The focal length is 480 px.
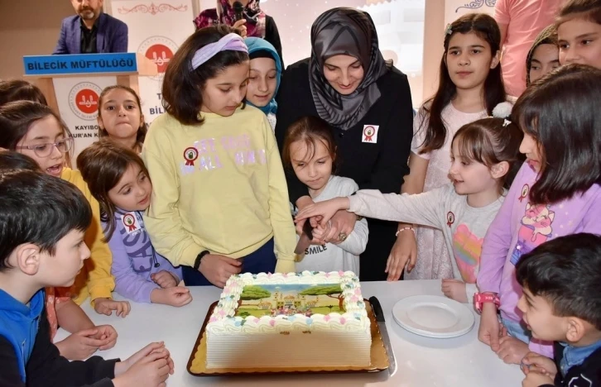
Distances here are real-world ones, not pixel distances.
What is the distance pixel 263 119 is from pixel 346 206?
48cm

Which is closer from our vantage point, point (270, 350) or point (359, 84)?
point (270, 350)

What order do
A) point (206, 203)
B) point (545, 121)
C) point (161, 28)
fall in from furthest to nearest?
point (161, 28)
point (206, 203)
point (545, 121)

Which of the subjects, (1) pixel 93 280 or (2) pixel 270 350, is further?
(1) pixel 93 280

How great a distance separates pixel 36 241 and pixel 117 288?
0.71 metres

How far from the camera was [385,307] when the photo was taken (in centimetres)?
157

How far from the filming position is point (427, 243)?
2.21 meters

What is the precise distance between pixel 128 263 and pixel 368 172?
3.51 feet

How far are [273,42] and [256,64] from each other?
3.93 feet

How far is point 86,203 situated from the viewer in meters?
1.18

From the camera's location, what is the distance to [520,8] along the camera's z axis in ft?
8.82

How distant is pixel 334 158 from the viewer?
204 cm

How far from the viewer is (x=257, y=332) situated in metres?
1.26

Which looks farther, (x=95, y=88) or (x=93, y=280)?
(x=95, y=88)

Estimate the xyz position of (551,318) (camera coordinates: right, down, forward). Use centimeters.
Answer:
(57, 28, 108)

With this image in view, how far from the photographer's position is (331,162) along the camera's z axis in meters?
2.03

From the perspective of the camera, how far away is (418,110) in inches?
88.4

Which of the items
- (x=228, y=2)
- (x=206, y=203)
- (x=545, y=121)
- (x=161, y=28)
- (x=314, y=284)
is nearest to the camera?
(x=545, y=121)

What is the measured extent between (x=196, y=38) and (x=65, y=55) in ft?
6.44

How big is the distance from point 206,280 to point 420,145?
3.66 ft

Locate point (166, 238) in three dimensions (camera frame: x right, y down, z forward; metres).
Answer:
(-0.50, 0.17, 1.78)

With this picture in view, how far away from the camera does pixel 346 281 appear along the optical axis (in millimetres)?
1529

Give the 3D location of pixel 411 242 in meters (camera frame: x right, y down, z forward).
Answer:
(0.48, 0.21, 2.05)
